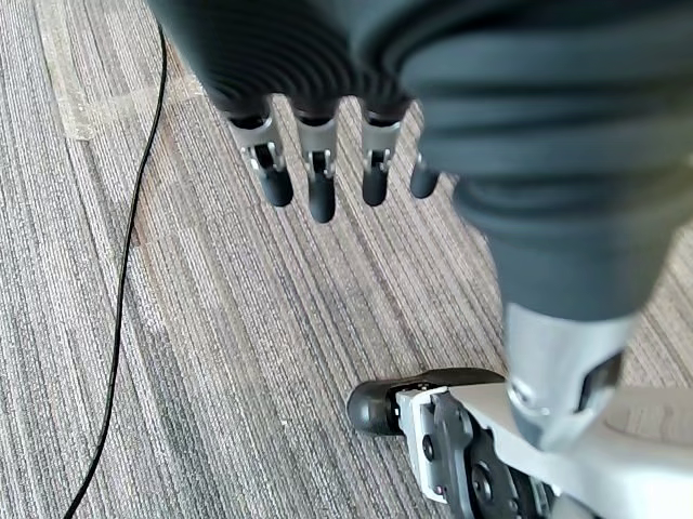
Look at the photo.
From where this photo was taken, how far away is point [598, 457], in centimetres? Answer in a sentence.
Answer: In this image, the depth of point [598, 457] is roughly 9.8 cm.
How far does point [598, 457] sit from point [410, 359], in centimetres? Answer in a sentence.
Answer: As the crow flies, point [410, 359] to point [598, 457] is 32.5 cm.
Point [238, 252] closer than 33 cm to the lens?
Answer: No.
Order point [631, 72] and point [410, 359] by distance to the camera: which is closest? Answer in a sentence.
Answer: The nearer to the camera, of point [631, 72] and point [410, 359], is point [631, 72].
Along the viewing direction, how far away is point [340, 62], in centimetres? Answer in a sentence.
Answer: Point [340, 62] lies at roughly 6.3 cm from the camera.
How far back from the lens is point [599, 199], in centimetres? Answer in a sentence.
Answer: Point [599, 199] is at a depth of 4.6 cm.
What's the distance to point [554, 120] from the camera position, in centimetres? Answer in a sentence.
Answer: Looking through the camera, point [554, 120] is about 4.2 cm away.
